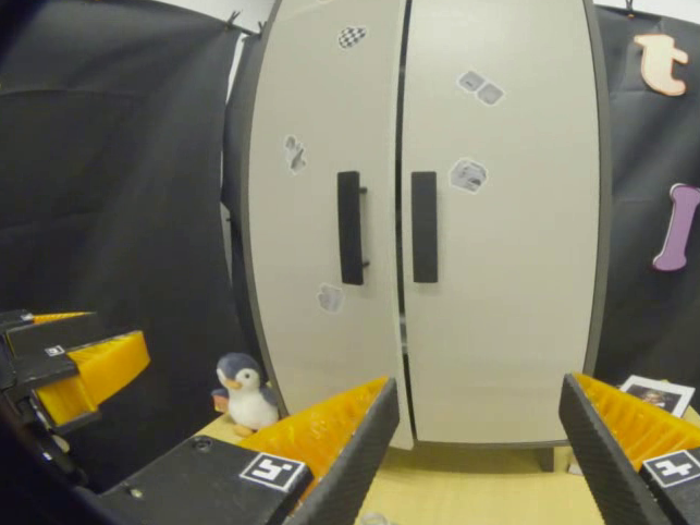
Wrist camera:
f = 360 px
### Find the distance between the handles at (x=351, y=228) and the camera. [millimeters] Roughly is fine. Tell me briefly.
Roughly 440 mm.

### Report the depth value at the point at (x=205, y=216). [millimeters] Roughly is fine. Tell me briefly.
Maybe 1200 mm.

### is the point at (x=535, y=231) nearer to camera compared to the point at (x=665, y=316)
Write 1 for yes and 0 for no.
1

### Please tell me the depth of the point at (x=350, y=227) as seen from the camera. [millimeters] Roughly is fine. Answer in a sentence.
It's 440 mm away.

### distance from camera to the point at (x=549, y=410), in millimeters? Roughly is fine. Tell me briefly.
Roughly 407 mm.

